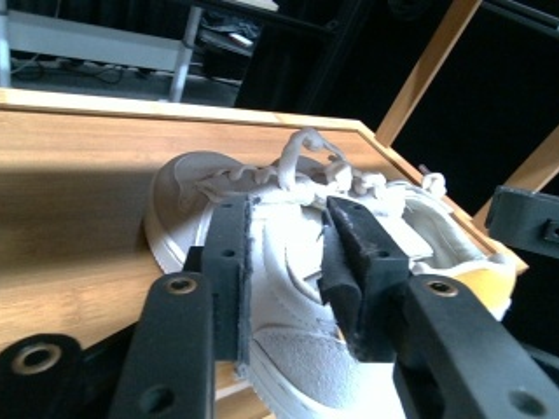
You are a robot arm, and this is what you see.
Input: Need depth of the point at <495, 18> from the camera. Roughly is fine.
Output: 103 cm.
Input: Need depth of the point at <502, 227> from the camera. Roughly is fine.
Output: 17 cm.
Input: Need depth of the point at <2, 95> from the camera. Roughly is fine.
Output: 23 cm.
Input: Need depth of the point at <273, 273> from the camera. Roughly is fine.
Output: 11 cm.
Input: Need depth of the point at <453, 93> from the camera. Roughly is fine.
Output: 113 cm.
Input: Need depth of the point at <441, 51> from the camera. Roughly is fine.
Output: 36 cm.
